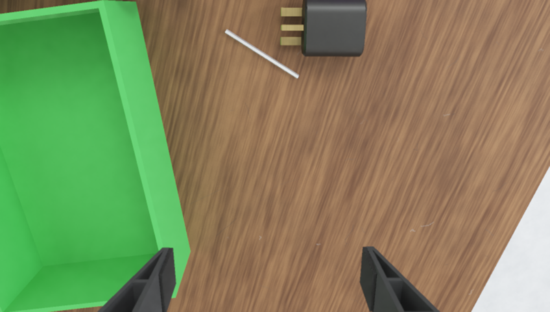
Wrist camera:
[INFO] estimated depth of the bin located at 80,158 (centimetres): 37.4
[INFO] estimated depth of the charger located at 328,27 (centimetres): 31.1
[INFO] estimated depth of the surface at 49,79 (centimetres): 35.1
[INFO] estimated depth of the surface at 514,234 (centimetres): 132.4
[INFO] estimated depth of the surface at 491,247 (centimetres): 41.3
[INFO] estimated depth of the surface at 478,186 (centimetres): 39.1
